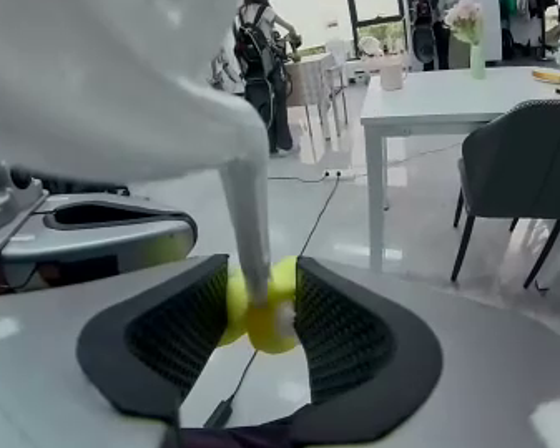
Query: Could you work out the distance between the surface at (308,83) and the surface at (431,151)?
Result: 1.20 m.
Query: Between the surface at (333,253) and the surface at (431,151), which is at greater depth?
Result: The surface at (431,151).
Query: The surface at (308,83) or the surface at (243,45): which one is nearer the camera?
Result: The surface at (243,45).
